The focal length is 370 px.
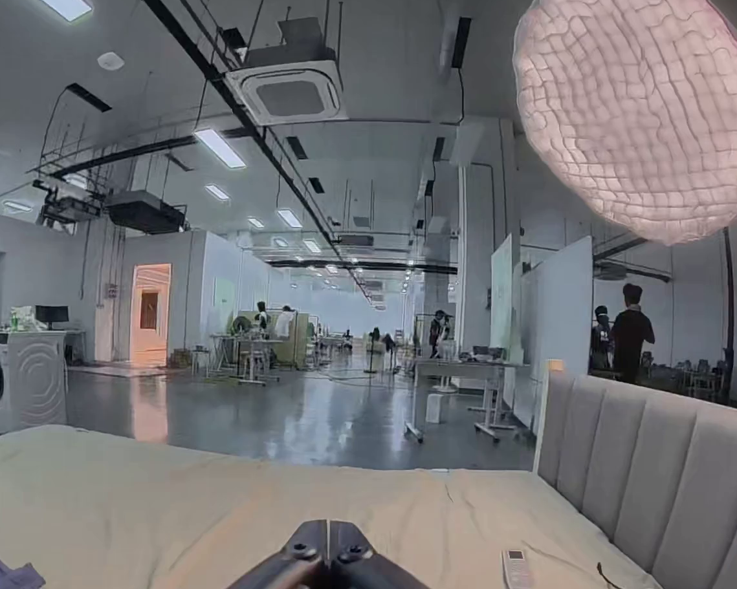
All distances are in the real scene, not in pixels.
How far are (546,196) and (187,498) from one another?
7645 millimetres

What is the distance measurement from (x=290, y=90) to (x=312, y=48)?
48.5cm

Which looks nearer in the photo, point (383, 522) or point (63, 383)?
point (383, 522)

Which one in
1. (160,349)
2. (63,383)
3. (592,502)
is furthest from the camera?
(160,349)

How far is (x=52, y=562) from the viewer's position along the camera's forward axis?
0.348 meters

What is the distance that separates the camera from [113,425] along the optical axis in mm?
2707

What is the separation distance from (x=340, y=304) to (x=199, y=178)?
4.118 metres

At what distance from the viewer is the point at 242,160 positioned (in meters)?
5.118

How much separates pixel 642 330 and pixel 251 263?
7.102 m

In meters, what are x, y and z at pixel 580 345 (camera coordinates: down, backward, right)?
(0.329, -2.589, 1.670)

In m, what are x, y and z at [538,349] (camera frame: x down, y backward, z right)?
(0.499, -3.508, 1.754)

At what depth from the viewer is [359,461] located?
2.521 m

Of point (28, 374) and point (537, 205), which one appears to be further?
point (537, 205)

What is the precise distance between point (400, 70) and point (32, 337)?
5722mm

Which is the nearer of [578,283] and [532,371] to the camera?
[578,283]

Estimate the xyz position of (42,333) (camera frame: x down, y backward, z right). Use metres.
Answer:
(0.170, -2.075, -2.499)

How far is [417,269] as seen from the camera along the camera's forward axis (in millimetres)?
7465

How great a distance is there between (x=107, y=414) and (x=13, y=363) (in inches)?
59.50

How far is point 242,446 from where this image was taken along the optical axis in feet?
8.672

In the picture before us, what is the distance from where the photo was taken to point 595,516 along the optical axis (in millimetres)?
671

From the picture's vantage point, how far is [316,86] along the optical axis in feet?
10.700

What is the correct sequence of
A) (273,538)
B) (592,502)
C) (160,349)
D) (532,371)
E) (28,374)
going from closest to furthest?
(273,538), (592,502), (28,374), (532,371), (160,349)

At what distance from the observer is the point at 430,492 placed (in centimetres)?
91.2
